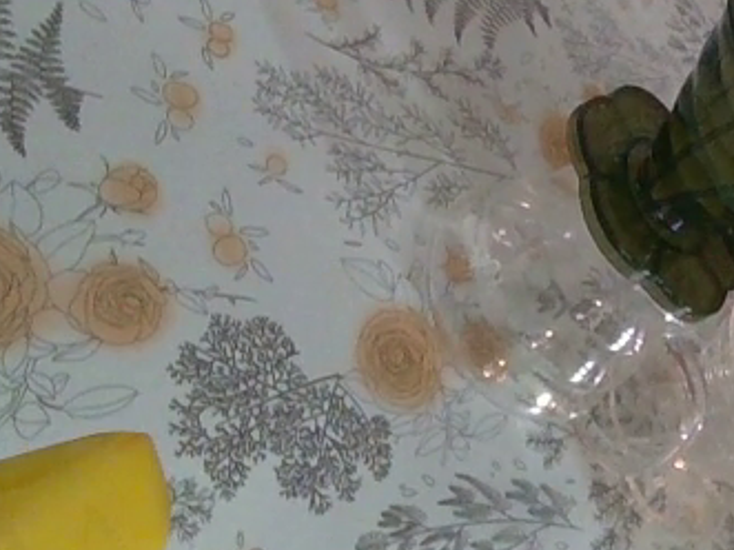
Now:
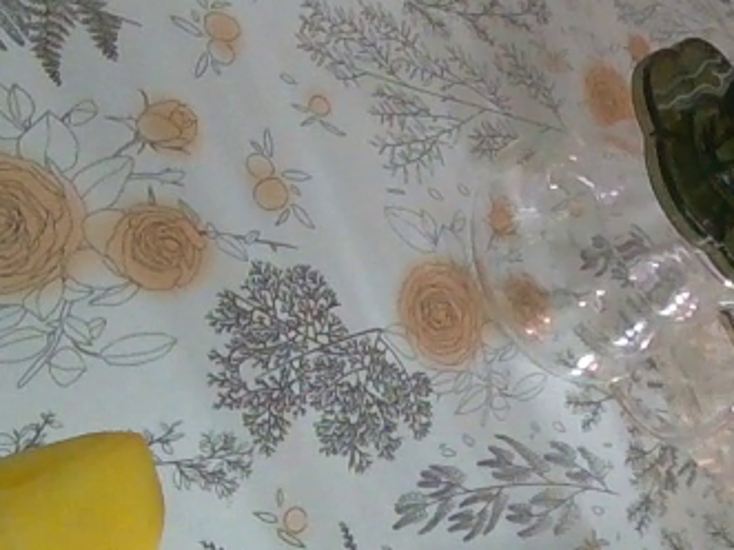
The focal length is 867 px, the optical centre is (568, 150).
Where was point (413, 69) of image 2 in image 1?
[368, 127]
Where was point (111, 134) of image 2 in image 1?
[74, 199]
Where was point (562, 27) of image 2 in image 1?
[516, 81]
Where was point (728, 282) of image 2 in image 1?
[668, 315]
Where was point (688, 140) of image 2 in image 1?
[623, 181]
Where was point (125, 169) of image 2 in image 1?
[87, 232]
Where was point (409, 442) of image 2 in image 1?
[369, 483]
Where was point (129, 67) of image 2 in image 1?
[91, 137]
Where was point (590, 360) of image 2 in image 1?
[549, 398]
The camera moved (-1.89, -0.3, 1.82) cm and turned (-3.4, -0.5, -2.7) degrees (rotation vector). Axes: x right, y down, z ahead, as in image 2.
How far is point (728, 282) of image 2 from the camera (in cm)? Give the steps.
In image 1: (668, 315)
Lens distortion: small
Corrected for the turn = (668, 315) rotated by (3.4, 0.5, 2.7) degrees = (668, 267)
Parallax in x = 668 - 728 = -60 px
Pixels from centre = 668 - 568 = 100 px
Depth = (focal length * move right - pixels from centre * move ahead) / parallax = (867 * (-1.89) - 100 * 1.82) / (-60) = (-1638.63 - 182) / (-60) = -1820.63 / (-60) = 30.3 cm
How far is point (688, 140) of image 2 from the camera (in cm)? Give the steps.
In image 1: (623, 181)
Lens distortion: small
Corrected for the turn = (623, 181) rotated by (3.4, 0.5, 2.7) degrees = (630, 132)
Parallax in x = 630 - 688 = -58 px
Pixels from centre = 630 - 568 = 62 px
Depth = (focal length * move right - pixels from centre * move ahead) / parallax = (867 * (-1.89) - 62 * 1.82) / (-58) = (-1638.63 - 112.84) / (-58) = -1751.47 / (-58) = 30.2 cm
